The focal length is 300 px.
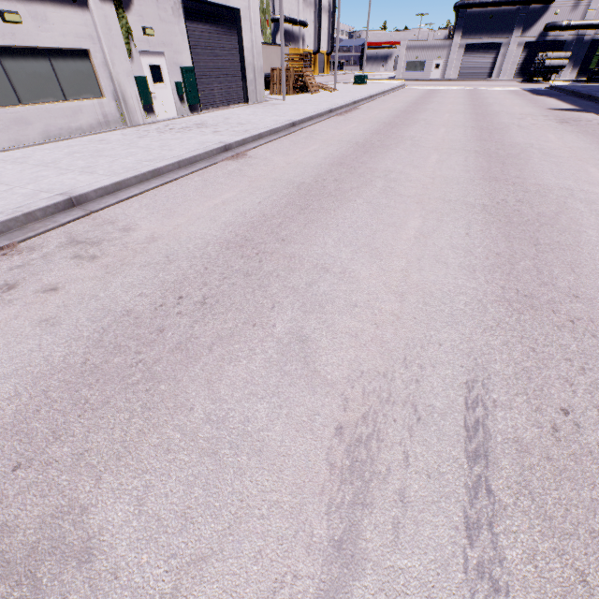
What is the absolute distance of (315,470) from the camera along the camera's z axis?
2000 millimetres

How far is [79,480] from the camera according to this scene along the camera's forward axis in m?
1.96

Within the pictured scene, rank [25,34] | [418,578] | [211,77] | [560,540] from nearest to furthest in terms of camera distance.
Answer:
[418,578] → [560,540] → [25,34] → [211,77]

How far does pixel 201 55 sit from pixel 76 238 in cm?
1629

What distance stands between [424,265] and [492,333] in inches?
52.3

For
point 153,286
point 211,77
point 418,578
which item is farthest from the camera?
point 211,77

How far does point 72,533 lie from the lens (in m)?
1.74

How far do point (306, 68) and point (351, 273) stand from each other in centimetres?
2804

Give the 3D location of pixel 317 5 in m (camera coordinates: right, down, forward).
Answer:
(4.25, -68.55, 69.75)

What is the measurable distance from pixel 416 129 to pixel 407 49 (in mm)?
52445

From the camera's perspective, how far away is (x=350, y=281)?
12.3 feet

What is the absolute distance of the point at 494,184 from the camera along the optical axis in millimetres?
6684

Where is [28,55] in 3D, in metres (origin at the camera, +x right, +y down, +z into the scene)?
(-8.50, -7.65, 9.40)

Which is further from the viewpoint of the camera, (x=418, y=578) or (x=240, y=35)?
(x=240, y=35)

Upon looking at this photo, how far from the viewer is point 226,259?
4191 millimetres

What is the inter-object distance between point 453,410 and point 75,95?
15.0 m

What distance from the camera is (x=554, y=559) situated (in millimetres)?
1631

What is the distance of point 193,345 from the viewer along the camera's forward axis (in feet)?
9.52

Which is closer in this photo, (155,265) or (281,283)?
(281,283)

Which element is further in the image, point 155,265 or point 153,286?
point 155,265

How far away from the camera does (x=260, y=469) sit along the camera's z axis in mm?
2008

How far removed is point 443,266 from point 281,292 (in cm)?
221

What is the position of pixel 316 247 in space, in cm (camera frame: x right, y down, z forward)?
(26, -77, 445)
